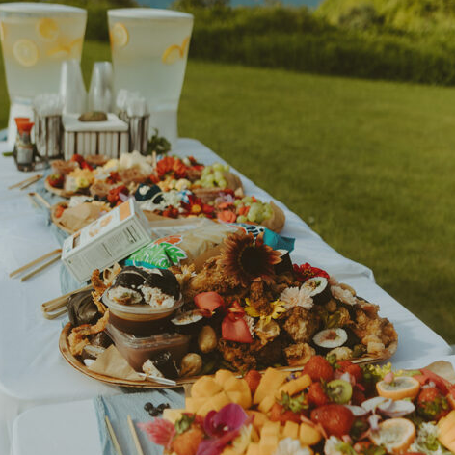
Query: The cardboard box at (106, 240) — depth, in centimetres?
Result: It's 140.9 cm away.
